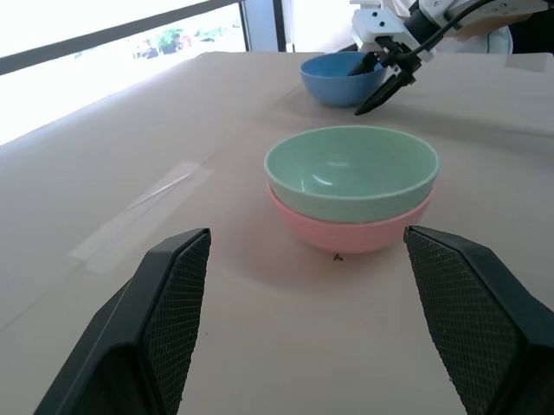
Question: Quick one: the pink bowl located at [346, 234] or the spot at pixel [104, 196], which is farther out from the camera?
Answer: the spot at pixel [104, 196]

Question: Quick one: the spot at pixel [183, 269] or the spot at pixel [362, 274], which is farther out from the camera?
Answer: the spot at pixel [362, 274]

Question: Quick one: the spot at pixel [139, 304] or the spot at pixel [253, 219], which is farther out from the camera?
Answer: the spot at pixel [253, 219]

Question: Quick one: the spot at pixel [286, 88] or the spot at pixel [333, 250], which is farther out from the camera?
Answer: the spot at pixel [286, 88]

